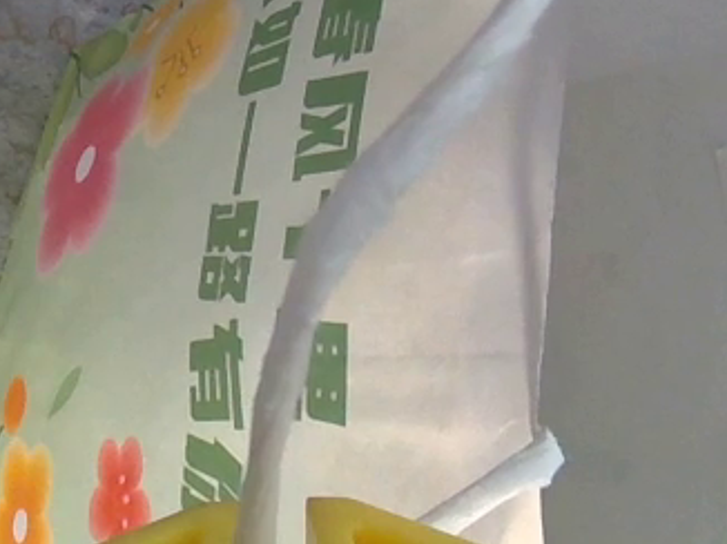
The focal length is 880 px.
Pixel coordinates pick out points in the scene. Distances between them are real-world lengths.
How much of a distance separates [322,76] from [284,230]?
3.3 cm

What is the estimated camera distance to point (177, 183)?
0.208m

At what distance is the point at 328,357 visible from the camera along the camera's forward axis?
14.4 centimetres

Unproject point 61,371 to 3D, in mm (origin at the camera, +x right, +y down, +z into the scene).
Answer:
(-80, 26, 227)

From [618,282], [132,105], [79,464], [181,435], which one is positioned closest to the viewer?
[181,435]

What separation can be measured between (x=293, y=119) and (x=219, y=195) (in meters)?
0.026

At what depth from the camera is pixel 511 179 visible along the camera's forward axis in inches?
5.28

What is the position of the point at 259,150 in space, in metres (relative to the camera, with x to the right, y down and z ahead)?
(-0.022, -0.026, 0.185)

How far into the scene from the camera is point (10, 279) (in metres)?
0.283

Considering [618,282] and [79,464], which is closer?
[79,464]

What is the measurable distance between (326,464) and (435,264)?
0.036 m

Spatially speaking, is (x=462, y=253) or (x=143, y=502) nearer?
(x=462, y=253)

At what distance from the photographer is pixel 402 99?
0.509 feet

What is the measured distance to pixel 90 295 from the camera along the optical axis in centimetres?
22.7

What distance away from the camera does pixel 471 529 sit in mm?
122

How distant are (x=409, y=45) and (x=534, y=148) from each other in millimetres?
38

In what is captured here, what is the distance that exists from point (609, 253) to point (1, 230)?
22.3 cm

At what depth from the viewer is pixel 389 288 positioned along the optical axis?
14.1cm

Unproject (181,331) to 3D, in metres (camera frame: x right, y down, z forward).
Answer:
(-0.040, 0.013, 0.188)

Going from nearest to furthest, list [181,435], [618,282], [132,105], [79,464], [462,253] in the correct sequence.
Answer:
1. [462,253]
2. [181,435]
3. [79,464]
4. [132,105]
5. [618,282]

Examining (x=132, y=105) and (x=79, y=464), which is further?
(x=132, y=105)

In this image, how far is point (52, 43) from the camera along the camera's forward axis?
1.146 ft

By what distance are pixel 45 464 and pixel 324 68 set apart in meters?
0.127
